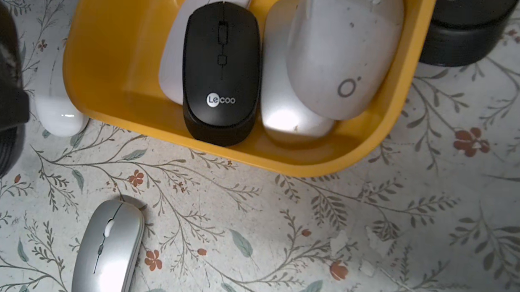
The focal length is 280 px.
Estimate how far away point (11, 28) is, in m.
0.150
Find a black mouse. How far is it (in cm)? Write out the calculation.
Location: (223, 37)
Endpoints: (182, 72), (260, 75)
Size in pixels = sqrt((260 - 182)^2 + (75 - 72)^2) = 78 px
True size: about 5.4 cm
Depth = focal length * true size / size in pixels = 280 * 5.4 / 78 = 19.4 cm
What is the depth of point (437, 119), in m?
0.197
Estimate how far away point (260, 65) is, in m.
0.203
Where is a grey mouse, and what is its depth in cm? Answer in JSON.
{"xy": [111, 239], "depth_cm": 25.2}
